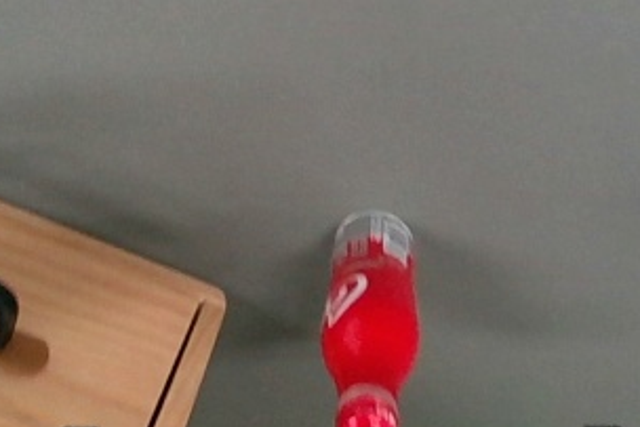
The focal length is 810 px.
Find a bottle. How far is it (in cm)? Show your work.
Pixel: (371, 333)
Edges: (323, 337), (417, 337)
Size in the image = 417 - 323 = 94 px
Real size: about 4.9 cm
Depth = focal length * real size / size in the image = 810 * 4.9 / 94 = 42.2 cm
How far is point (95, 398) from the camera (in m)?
0.40
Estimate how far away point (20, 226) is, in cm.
49.4
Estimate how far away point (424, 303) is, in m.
0.54
